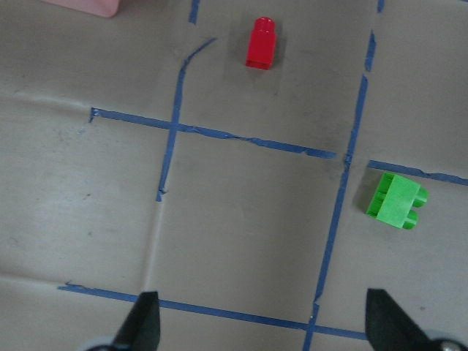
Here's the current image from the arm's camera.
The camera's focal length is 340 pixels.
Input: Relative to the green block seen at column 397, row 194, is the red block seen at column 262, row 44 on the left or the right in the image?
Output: left
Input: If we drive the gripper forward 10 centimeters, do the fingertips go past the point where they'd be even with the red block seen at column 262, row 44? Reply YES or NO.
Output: NO
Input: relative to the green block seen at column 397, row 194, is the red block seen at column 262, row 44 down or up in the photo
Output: up
